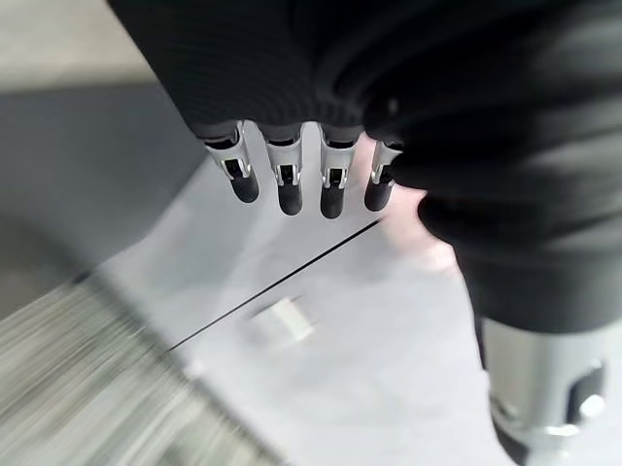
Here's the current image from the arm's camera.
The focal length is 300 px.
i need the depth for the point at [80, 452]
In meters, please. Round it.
0.55 m.
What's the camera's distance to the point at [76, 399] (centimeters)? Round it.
57 cm.
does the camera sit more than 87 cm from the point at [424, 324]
Nope.
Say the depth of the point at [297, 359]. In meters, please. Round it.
0.70 m.
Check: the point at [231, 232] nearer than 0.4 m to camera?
Nope.
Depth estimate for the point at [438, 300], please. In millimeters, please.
470 mm.
